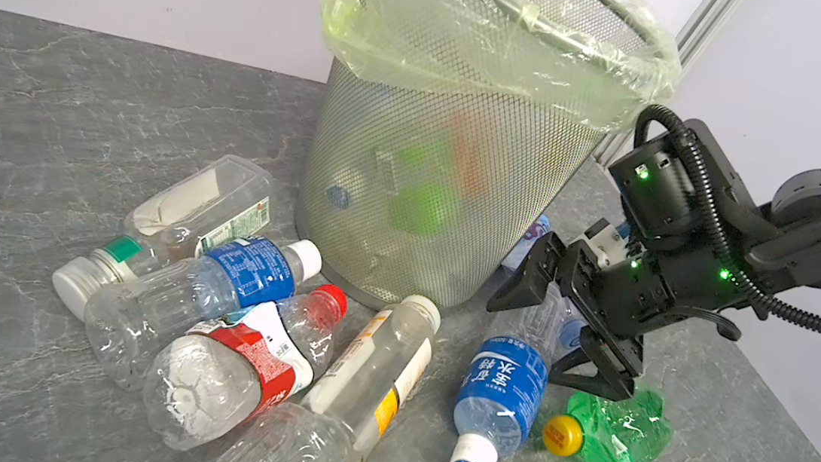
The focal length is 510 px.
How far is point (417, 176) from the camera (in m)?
0.39
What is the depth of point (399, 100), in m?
0.36
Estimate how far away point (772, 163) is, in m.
0.80
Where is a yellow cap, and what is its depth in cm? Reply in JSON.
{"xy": [564, 432], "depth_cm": 44.1}
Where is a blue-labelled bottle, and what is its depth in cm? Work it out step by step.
Pixel: (504, 387)
Opposite edges: (468, 371), (542, 397)
Size in pixels = √((542 - 468)² + (397 - 371)²) = 78 px
True size ≈ 6.2 cm
Distance from the camera = focal length · true size / size in pixels = 510 · 6.2 / 78 = 40.5 cm
